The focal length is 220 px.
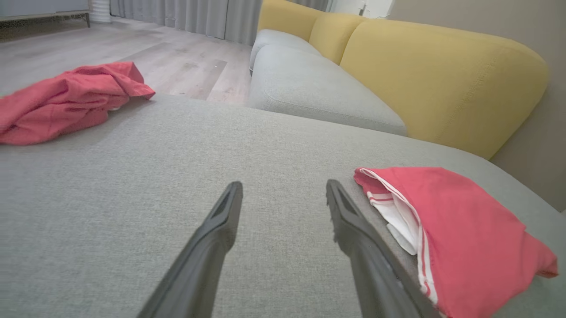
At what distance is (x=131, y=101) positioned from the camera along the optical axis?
1.238 ft

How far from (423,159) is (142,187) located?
1.603 ft

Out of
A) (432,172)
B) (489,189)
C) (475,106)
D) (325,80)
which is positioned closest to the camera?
(432,172)

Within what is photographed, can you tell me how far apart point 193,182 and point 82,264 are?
11.6 centimetres

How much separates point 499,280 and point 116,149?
444mm

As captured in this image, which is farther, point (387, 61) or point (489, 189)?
point (387, 61)

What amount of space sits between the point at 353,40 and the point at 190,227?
1.656 m

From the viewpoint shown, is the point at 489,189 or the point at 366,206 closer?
the point at 366,206

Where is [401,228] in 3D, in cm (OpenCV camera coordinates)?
(13.7, 6.9, 24.8)

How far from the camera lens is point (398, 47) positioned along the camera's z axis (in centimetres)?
98.8

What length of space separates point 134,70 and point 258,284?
42.6 cm

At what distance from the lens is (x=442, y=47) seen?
0.749 m

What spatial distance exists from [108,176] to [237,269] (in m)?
0.172

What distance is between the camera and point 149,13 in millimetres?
3086

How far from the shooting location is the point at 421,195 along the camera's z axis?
272 millimetres

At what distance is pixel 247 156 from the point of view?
1.001 feet

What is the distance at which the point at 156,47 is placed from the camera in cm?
210.8

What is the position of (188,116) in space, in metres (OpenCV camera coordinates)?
(-0.161, -0.089, 0.367)

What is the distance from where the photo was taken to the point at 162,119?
343mm

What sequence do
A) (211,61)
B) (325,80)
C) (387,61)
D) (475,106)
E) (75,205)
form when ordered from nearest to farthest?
(75,205) < (475,106) < (325,80) < (387,61) < (211,61)

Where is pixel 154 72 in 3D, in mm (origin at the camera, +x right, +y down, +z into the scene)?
(-937, -707, 1548)

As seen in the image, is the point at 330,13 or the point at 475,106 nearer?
the point at 475,106

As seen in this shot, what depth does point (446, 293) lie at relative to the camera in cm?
19.5
